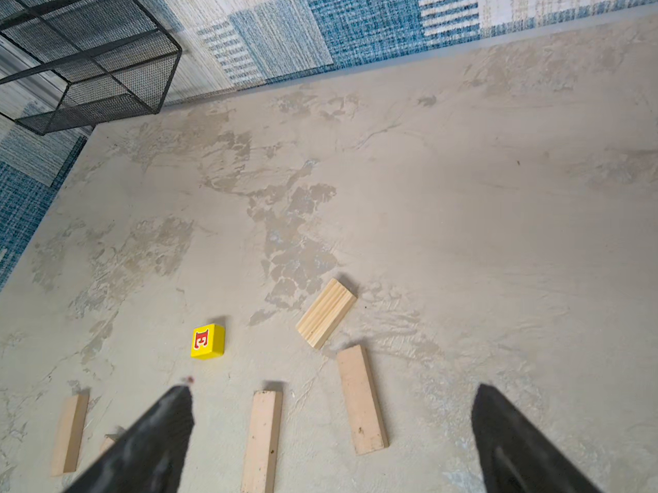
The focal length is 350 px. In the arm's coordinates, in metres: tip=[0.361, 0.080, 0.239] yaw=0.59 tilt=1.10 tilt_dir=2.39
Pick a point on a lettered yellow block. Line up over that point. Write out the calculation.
Lettered yellow block: pixel (209, 337)
Going straight down, the gripper lands at: (449, 438)
Error right in the picture ≈ -0.230 m
Error up in the picture ≈ 0.090 m
Picture right, in the arm's axes = (cos(yaw), sin(yaw)) = (cos(0.59), sin(0.59)) = (0.831, 0.556)
Picture up, in the arm's axes = (-sin(yaw), cos(yaw)) = (-0.556, 0.831)
Move = error right × picture right + error up × picture up = -0.230 × (0.831, 0.556) + 0.090 × (-0.556, 0.831) = (-0.241, -0.053) m
Target = tip + move = (0.361, 0.080) + (-0.241, -0.053) = (0.120, 0.027) m
Length of the move = √((-0.241)² + (-0.053)²) = 0.247 m
Already lined up (within 0.02 m)? 0.247 ≥ 0.02, so no
